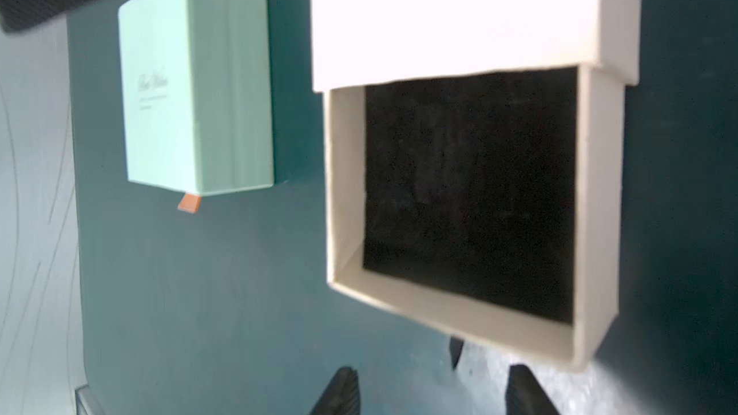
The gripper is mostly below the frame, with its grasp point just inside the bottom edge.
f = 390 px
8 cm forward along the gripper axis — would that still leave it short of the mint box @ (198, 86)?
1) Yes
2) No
1

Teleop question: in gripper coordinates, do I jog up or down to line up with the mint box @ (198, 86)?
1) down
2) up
2

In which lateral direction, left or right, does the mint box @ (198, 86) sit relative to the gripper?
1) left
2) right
1

